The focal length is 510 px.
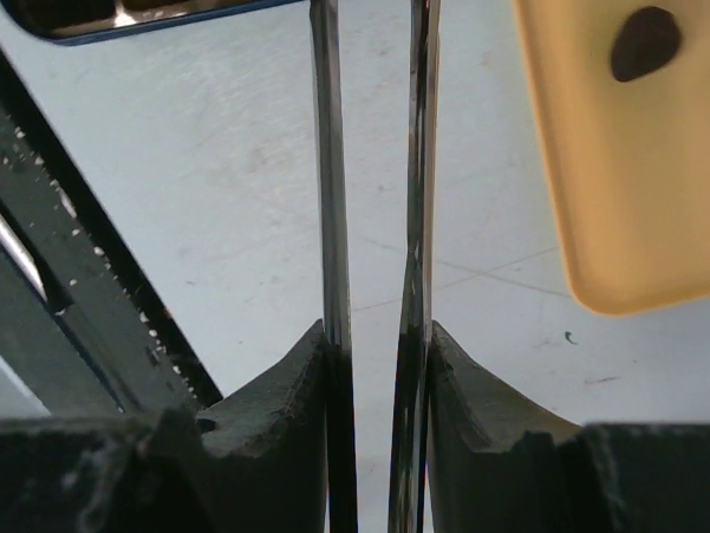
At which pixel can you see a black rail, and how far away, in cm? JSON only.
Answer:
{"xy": [51, 253], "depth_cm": 33.9}

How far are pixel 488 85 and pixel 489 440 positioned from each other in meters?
0.241

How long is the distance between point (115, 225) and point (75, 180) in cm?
3.5

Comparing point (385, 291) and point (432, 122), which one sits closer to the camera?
point (432, 122)

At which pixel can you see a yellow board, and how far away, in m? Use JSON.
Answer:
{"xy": [701, 182], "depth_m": 0.276}

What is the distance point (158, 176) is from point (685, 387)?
0.378 meters

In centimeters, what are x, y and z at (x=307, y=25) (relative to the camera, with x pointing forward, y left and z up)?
(26.2, 2.4, 12.4)

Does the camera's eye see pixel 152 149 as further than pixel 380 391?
No

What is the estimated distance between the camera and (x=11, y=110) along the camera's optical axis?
11.81 inches

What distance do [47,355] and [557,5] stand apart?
1.300 feet

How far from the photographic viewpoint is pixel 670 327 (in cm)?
32.4

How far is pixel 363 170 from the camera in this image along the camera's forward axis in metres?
0.295

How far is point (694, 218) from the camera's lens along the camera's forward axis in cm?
28.6

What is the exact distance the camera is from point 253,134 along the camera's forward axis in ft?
0.955

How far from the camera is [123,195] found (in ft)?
1.039

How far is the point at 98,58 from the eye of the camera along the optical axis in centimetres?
28.0

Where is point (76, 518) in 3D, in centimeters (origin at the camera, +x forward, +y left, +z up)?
(3.2, 1.7, -1.6)

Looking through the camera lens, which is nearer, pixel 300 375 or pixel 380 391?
pixel 300 375

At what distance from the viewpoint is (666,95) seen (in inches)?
10.12
